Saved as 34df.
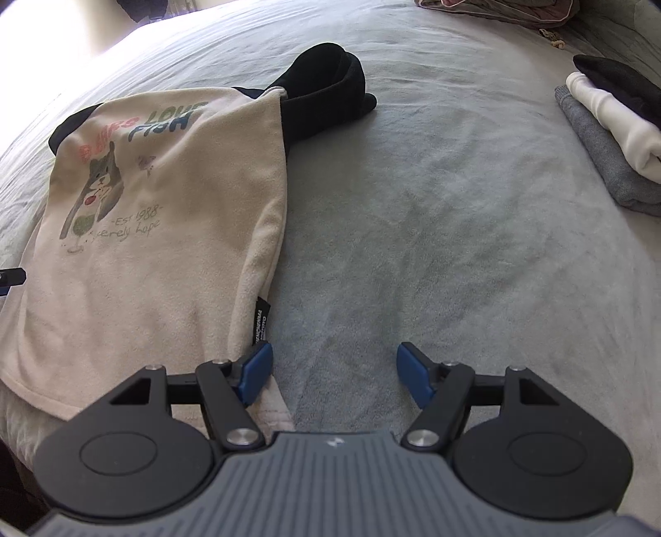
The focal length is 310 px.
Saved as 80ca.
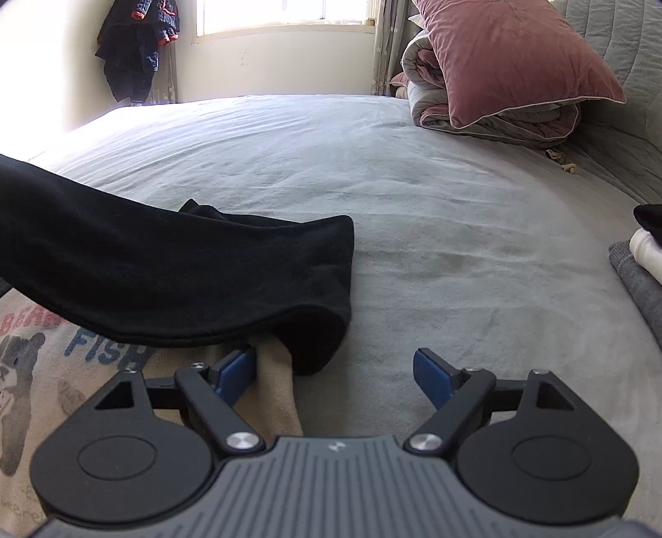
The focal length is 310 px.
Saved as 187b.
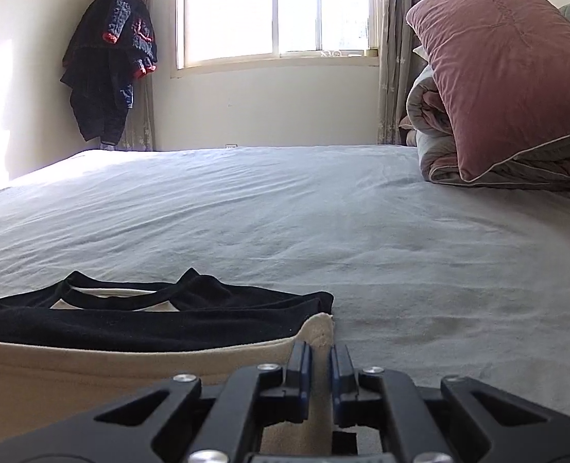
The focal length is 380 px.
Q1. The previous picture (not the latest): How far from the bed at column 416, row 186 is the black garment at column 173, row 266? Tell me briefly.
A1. I'd say 0.302 m.

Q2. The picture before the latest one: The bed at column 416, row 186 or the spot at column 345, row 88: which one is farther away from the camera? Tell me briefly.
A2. The spot at column 345, row 88 is deeper.

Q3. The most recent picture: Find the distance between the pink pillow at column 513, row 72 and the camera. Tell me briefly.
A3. 0.575 m or so.

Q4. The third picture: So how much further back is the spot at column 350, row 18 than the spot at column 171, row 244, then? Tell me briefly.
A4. My estimate is 1.782 m.

